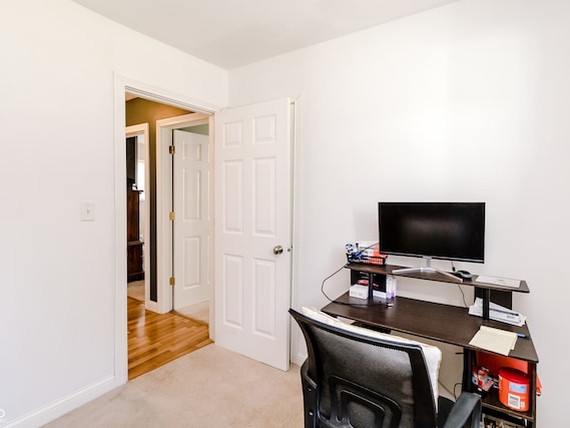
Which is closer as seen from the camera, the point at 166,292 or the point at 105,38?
the point at 105,38

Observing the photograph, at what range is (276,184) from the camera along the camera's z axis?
2436mm

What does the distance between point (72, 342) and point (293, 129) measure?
2.08 m

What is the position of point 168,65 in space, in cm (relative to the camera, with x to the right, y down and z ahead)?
(-89, -115, 247)

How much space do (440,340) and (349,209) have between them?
42.3 inches

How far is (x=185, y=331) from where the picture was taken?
3.17 metres

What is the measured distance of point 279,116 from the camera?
239 cm

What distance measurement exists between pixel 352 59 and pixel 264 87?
0.79 metres

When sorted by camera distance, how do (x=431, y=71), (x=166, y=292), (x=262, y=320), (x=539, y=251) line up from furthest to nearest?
(x=166, y=292), (x=262, y=320), (x=431, y=71), (x=539, y=251)

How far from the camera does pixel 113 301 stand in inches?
87.3

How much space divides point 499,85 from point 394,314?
1.41 metres

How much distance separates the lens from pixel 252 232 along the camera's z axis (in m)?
2.59

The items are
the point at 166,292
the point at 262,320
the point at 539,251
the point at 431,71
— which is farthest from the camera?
the point at 166,292

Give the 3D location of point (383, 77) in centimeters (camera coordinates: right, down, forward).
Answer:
(67, -92, 209)

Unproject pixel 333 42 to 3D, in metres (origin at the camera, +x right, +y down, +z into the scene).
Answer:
(0.36, -1.26, 2.29)

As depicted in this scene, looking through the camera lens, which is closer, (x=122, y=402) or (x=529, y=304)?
(x=529, y=304)

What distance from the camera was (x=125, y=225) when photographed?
2.29 metres

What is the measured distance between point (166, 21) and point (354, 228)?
6.18 feet

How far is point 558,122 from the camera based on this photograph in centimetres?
157

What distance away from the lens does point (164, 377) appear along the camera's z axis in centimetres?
235

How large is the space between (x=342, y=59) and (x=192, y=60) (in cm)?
125

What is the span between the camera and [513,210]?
169 centimetres

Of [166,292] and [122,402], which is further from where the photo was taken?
[166,292]
